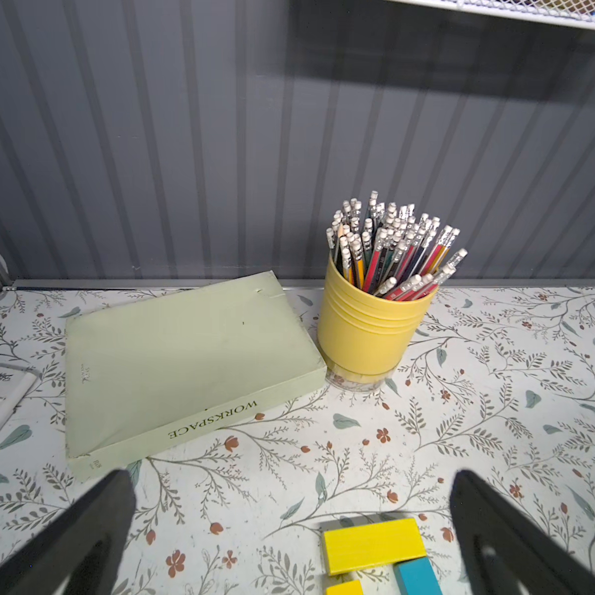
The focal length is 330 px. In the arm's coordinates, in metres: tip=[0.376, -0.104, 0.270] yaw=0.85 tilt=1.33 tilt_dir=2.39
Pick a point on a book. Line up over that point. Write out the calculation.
Book: at (186, 360)
Going straight down, the gripper lands: below the image
Error right in the image: about -0.094 m
Error up in the image: about 0.205 m
Image right, in the arm's axes = (cos(yaw), sin(yaw)) = (cos(0.85), sin(0.85)) = (0.660, 0.751)
Image up, in the arm's axes = (-sin(yaw), cos(yaw)) = (-0.751, 0.660)
Move = error right * image right + error up * image up = -0.094 * (0.660, 0.751) + 0.205 * (-0.751, 0.660) = (-0.216, 0.065) m
Target = tip + move = (0.376, -0.104) + (-0.216, 0.065) = (0.160, -0.039) m
Length of the move = sqrt((-0.216)^2 + 0.065^2) = 0.226 m
Lined up to begin with (within 0.02 m)? 0.226 >= 0.02, so no
